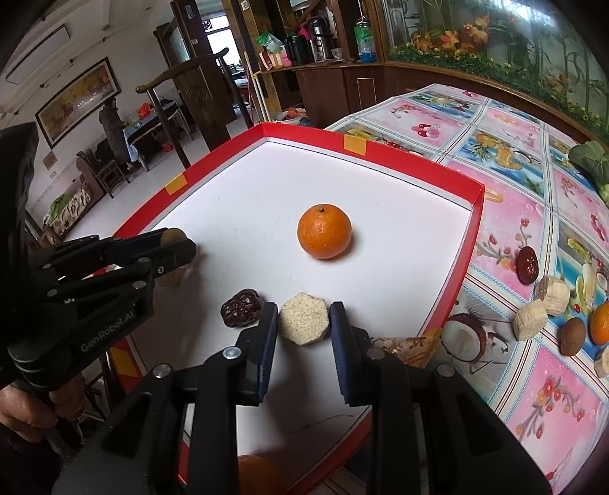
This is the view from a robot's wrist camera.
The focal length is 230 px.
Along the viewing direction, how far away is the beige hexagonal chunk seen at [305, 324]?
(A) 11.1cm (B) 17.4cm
A
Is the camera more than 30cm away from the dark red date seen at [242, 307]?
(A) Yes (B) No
B
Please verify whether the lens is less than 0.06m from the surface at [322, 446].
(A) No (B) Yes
A
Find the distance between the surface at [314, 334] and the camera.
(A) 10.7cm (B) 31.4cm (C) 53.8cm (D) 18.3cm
A
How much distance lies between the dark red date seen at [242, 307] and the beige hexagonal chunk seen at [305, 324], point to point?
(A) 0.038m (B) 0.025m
A
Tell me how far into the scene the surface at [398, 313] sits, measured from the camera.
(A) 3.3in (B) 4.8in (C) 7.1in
B
